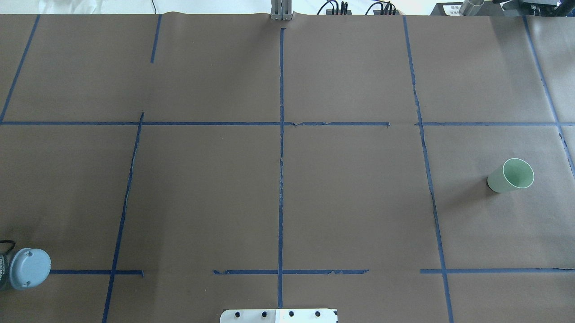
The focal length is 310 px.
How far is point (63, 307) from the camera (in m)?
0.721
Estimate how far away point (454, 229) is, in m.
0.793
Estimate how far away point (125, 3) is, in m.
1.196
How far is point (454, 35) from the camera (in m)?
1.021
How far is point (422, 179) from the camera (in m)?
0.842
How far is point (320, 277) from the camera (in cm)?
75.5
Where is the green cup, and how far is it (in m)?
(515, 172), 0.806 m
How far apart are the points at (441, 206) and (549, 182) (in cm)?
30.9
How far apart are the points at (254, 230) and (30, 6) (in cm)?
121.0
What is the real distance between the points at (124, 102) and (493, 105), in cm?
108.9
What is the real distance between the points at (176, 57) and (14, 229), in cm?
62.7
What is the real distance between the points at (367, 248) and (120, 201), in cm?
64.3
